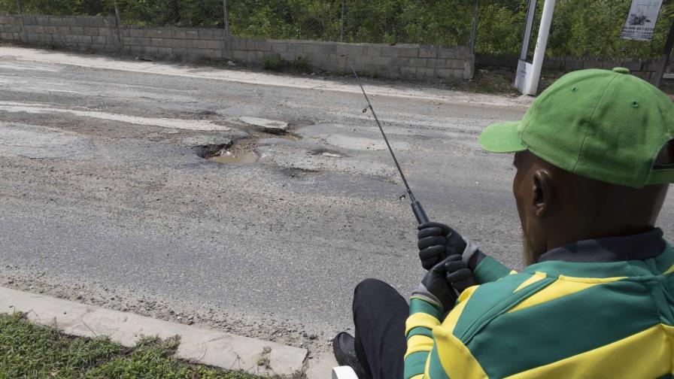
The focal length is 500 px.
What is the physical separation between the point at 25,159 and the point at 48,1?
1187 centimetres

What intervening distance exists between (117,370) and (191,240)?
5.33 ft

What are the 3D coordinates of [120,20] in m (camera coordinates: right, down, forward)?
(-6.09, -4.76, 14.14)

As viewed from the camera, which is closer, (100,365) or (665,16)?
(100,365)

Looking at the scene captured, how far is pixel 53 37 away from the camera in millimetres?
14797

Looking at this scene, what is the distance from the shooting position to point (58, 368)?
8.21 ft

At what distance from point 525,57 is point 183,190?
894 cm

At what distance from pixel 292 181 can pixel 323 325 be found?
7.90ft

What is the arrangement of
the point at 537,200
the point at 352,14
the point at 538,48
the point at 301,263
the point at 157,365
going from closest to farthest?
the point at 537,200 < the point at 157,365 < the point at 301,263 < the point at 538,48 < the point at 352,14

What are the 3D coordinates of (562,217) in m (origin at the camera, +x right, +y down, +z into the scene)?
(0.54, 0.07, 1.21)

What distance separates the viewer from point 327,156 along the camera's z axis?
602 cm

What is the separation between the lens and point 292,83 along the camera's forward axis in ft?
36.9

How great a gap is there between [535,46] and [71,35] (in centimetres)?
1262

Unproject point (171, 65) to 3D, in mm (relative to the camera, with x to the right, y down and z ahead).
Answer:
(-4274, -3223, 12992)

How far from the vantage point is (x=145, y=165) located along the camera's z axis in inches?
217

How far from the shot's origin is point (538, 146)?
1208mm

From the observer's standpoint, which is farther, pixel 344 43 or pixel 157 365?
pixel 344 43

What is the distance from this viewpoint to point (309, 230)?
4.27m

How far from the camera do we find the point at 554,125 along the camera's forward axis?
3.83 ft

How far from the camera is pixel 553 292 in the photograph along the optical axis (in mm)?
1074

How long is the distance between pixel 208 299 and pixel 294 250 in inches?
33.6

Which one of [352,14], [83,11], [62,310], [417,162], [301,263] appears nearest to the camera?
[62,310]

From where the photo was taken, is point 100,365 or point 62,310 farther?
point 62,310
